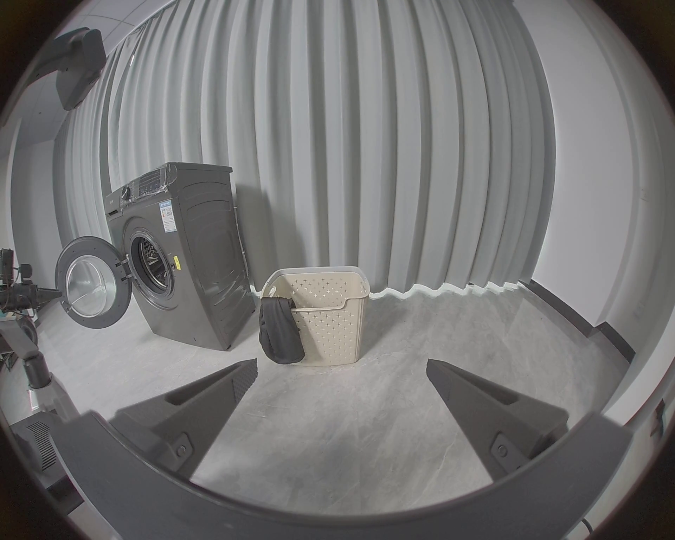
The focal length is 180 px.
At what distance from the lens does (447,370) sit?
3.22 inches

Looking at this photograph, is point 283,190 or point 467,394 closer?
point 467,394

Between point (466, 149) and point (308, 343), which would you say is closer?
point (308, 343)

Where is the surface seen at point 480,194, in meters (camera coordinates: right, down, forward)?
(0.875, -0.461, 0.901)

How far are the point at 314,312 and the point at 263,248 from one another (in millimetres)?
752

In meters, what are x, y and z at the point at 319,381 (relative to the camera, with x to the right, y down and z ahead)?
(-0.074, 0.446, 0.654)

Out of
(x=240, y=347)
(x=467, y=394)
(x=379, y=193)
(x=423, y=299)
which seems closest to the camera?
(x=467, y=394)

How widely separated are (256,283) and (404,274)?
1006 mm

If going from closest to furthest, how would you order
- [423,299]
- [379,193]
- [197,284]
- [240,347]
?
[197,284]
[240,347]
[379,193]
[423,299]

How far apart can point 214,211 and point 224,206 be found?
8.4 centimetres

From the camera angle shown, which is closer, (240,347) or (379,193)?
(240,347)

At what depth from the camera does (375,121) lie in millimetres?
797

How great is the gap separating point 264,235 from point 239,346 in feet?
2.258

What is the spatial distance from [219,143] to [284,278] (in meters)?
0.953

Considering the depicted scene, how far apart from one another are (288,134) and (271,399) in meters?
1.299

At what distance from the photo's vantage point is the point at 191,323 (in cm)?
68.3

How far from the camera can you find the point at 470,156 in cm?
83.1

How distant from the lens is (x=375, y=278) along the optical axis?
118.4 centimetres

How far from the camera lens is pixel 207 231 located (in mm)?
658

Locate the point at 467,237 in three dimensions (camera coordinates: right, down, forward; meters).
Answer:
(0.858, -0.209, 1.045)

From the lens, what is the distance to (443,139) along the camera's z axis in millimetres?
819

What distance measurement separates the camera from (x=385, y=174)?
2.999 feet

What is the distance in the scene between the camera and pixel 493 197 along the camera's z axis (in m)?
0.913
